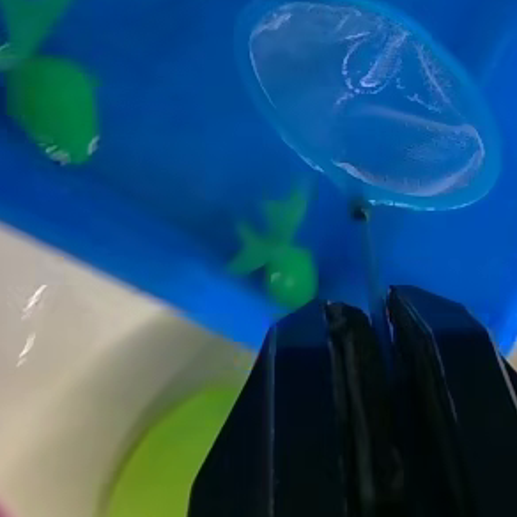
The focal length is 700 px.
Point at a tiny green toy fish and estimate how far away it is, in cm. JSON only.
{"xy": [289, 266], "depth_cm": 20.6}
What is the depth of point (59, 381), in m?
0.205
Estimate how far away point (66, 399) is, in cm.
20.8
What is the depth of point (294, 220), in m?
0.212
